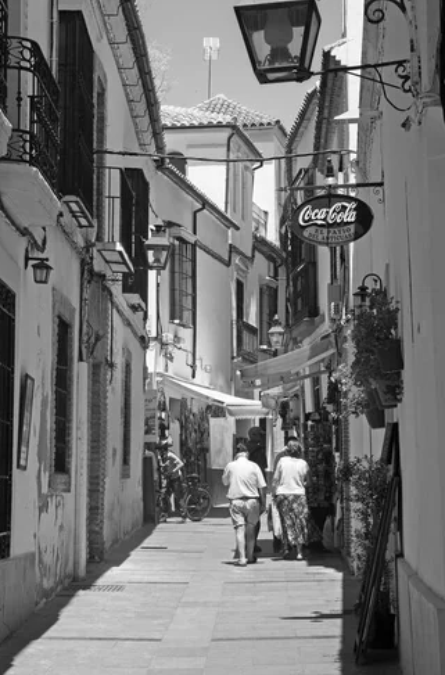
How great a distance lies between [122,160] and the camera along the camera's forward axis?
61.7 ft

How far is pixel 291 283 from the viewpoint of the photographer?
30022 mm

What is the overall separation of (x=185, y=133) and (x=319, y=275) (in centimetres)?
1224

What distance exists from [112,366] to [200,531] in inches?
205

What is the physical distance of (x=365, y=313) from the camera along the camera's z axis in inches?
352

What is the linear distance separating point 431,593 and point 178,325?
2230 centimetres

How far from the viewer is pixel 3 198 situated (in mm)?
9905

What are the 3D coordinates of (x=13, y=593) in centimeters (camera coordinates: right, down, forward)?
(-168, 205, 1024)

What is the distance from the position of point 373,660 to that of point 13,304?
4.14 meters

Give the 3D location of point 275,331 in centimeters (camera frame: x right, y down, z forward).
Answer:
(128, -14, 3100)

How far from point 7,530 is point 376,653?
3184 mm

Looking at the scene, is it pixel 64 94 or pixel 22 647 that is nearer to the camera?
pixel 22 647

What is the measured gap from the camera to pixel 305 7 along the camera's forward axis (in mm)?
7419

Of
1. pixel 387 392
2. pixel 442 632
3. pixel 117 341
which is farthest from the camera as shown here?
pixel 117 341

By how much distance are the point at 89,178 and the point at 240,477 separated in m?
4.35

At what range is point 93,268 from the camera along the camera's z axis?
50.8ft

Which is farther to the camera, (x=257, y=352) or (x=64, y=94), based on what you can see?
(x=257, y=352)

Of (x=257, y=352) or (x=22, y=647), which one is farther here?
(x=257, y=352)

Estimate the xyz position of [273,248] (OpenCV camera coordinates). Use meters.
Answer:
(1.72, -2.98, 42.68)

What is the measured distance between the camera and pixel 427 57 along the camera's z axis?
6496 mm

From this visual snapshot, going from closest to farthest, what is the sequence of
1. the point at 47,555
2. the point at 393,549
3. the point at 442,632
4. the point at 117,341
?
the point at 442,632
the point at 393,549
the point at 47,555
the point at 117,341

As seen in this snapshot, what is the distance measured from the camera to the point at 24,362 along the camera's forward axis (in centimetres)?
1125

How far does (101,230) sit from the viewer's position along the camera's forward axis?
1620cm
